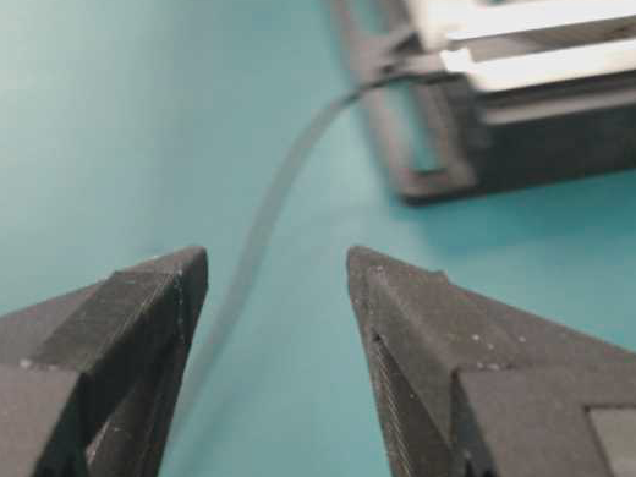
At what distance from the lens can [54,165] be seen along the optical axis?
346mm

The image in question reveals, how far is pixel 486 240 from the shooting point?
0.343m

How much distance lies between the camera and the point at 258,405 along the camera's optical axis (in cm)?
29.2

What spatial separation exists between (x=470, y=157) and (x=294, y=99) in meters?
0.090

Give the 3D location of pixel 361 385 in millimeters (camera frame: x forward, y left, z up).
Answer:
(298, -16, -55)

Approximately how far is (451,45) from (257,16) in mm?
114

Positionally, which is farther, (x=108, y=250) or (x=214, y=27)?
(x=214, y=27)

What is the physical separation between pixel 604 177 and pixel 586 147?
28 millimetres

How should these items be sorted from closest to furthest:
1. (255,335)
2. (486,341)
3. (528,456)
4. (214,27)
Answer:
(528,456) < (486,341) < (255,335) < (214,27)

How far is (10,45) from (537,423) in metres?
0.374

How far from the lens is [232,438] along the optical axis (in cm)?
28.4

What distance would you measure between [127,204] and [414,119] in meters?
0.138

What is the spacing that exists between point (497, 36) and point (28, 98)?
21.5 cm

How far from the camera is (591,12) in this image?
0.356 meters

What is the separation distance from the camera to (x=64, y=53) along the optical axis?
0.388 meters

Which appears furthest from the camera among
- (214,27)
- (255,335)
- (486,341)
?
(214,27)

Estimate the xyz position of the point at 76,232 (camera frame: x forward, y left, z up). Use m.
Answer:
(0.326, 0.100, 0.002)

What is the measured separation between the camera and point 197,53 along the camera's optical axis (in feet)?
1.290

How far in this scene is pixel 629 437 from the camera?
78mm

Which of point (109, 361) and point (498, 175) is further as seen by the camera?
point (498, 175)

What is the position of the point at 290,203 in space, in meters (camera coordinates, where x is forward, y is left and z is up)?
(0.346, 0.012, 0.015)

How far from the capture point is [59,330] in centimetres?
9.7

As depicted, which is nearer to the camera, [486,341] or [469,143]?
[486,341]
